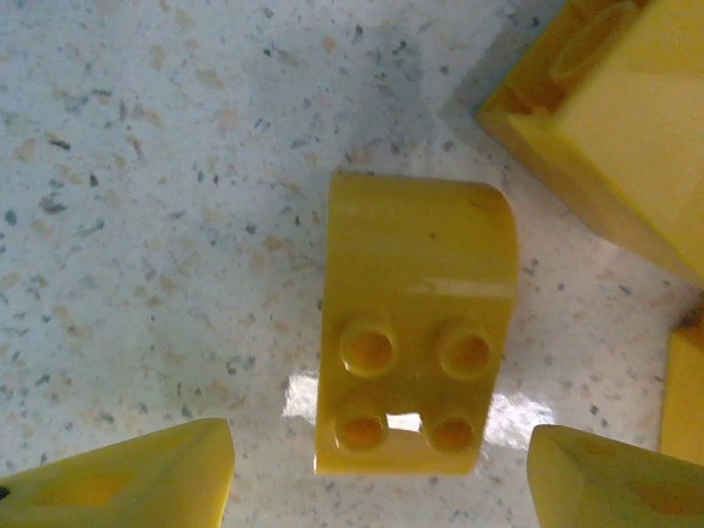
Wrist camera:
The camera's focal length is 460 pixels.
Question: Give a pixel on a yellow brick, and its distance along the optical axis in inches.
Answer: (x=415, y=339), 3.0 inches

